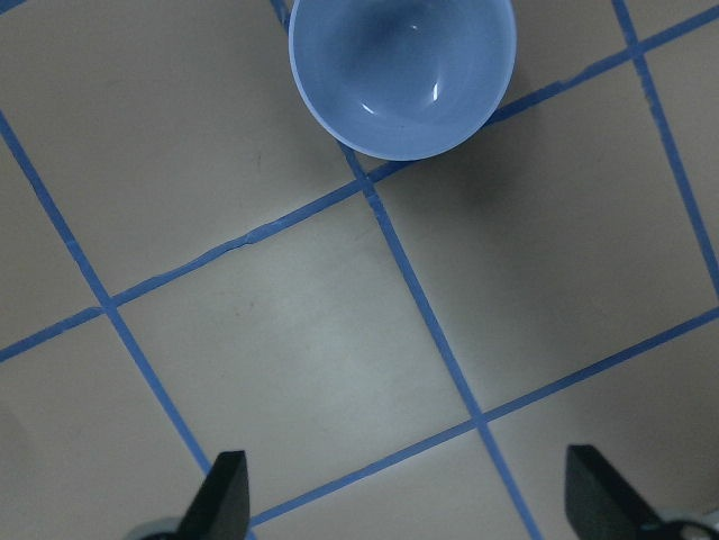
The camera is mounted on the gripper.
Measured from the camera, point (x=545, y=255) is 433 mm away.
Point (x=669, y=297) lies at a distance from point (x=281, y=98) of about 363 mm.
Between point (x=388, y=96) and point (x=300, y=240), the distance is 131 mm.
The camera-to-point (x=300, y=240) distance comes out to 422 mm.
